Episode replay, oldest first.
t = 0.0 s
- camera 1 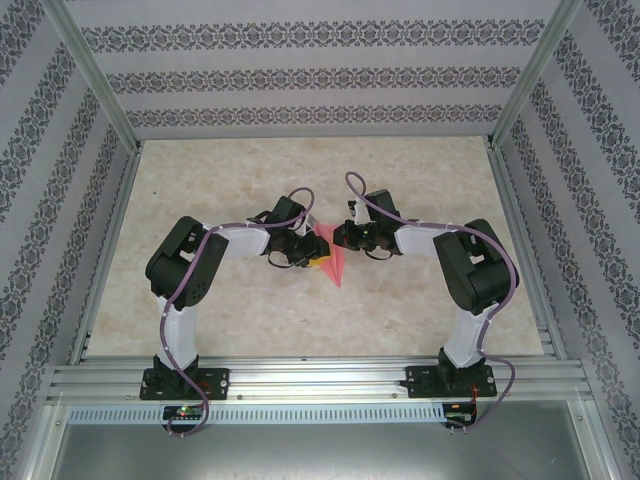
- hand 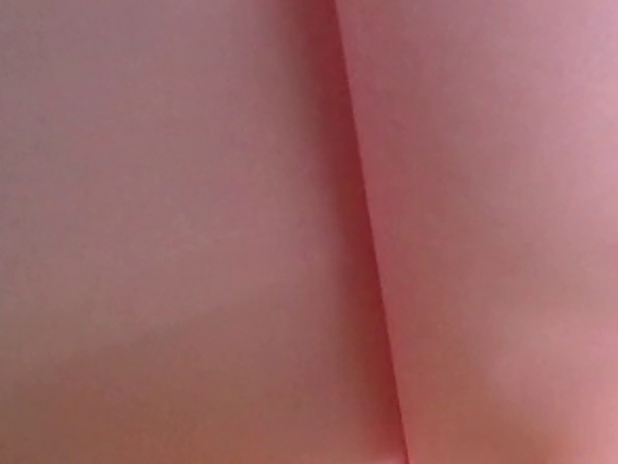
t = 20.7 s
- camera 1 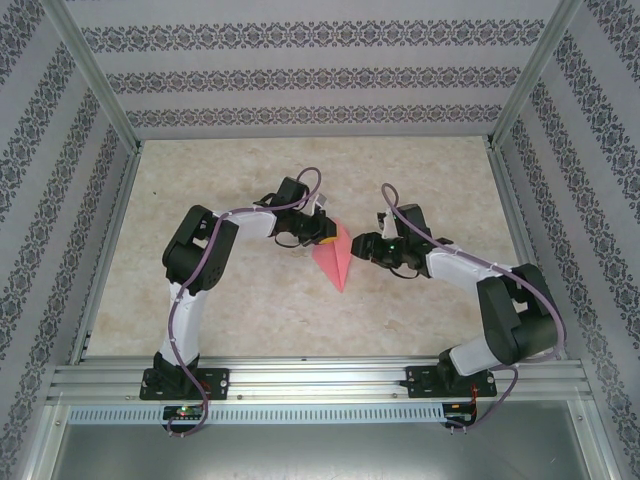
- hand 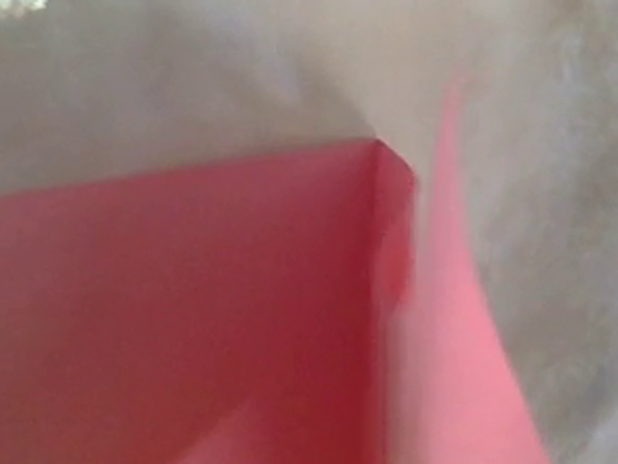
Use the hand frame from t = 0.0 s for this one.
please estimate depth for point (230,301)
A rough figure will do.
3 inches.
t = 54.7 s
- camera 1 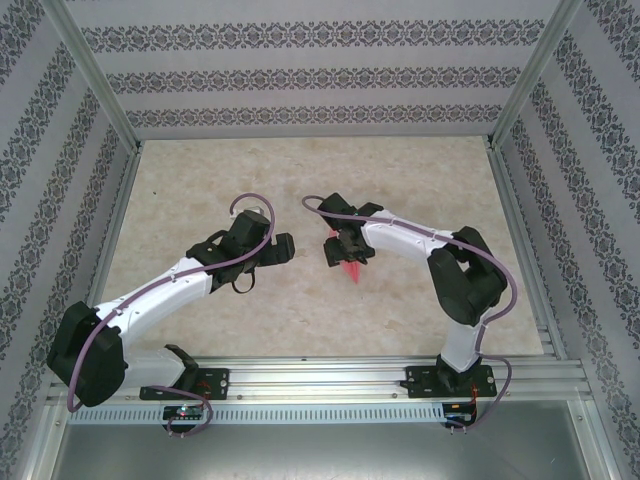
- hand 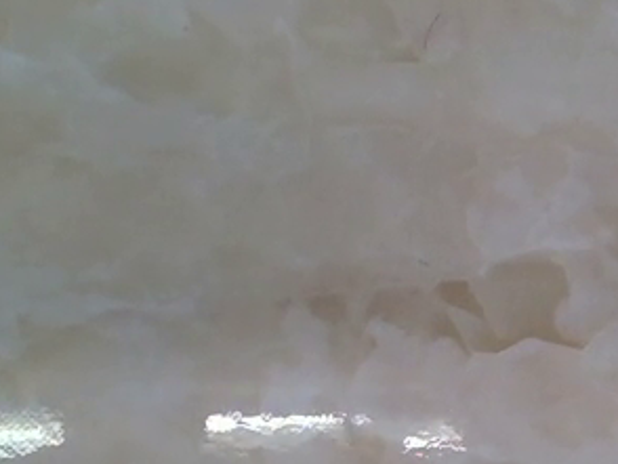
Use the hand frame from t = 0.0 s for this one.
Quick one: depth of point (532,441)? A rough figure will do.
About 3 inches from the camera.
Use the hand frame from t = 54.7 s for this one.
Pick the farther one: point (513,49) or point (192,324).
Point (513,49) is further away.
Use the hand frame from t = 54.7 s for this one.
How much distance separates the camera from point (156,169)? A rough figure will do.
Its depth is about 9 inches.
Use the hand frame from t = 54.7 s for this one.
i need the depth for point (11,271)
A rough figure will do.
It's 8 inches away.
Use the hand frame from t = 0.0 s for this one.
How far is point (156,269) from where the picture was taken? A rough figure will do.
The depth is 3 inches.
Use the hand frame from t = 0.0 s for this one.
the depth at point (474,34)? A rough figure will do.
I'd say 3 inches.
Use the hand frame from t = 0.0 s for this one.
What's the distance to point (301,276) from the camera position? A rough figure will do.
The depth is 3 inches.
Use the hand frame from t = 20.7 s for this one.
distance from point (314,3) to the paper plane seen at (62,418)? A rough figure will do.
I get 2 inches.
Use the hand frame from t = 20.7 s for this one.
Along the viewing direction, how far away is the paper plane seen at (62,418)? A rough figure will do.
I'd estimate 3 inches.
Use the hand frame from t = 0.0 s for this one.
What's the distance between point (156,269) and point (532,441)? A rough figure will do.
My estimate is 2 inches.
